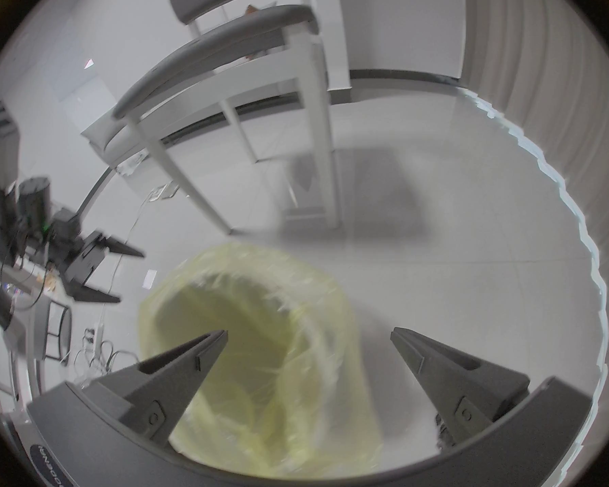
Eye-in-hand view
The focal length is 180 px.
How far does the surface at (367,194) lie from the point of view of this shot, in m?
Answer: 0.497 m
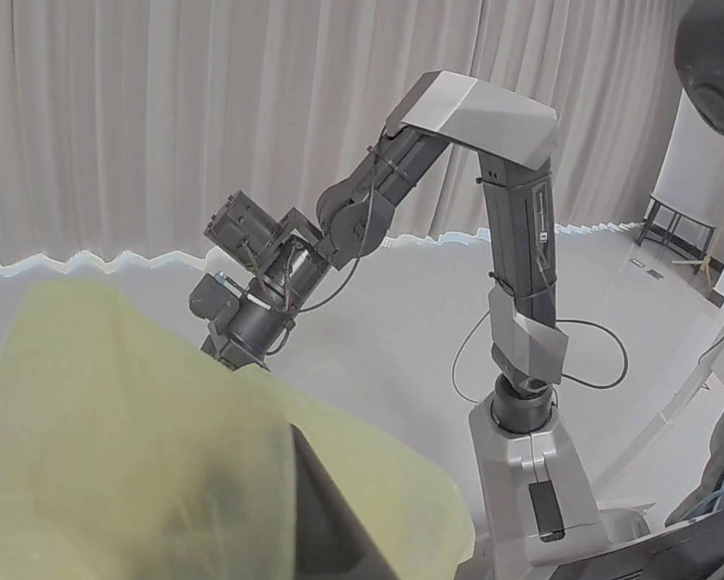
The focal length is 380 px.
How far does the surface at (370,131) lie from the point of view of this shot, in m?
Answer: 1.445 m
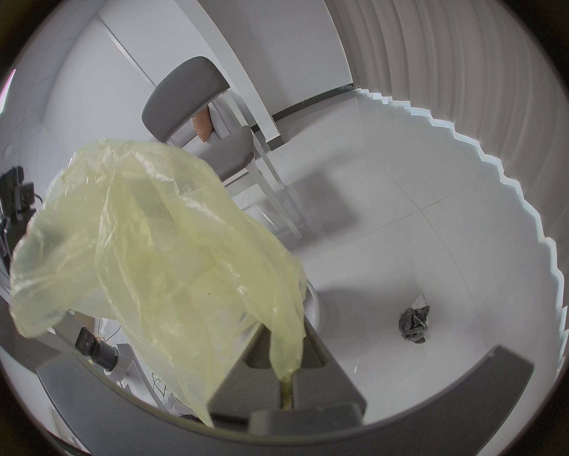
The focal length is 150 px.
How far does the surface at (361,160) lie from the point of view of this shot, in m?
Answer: 0.776 m
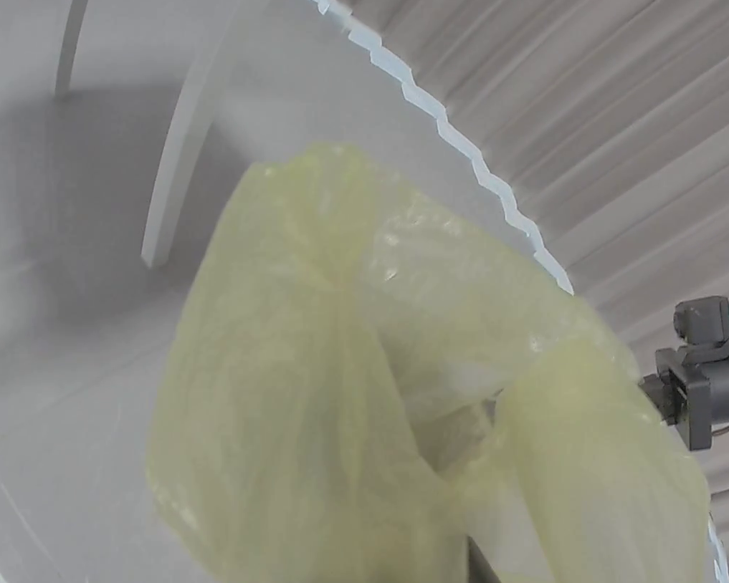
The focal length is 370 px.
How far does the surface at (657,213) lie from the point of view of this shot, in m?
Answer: 0.997 m
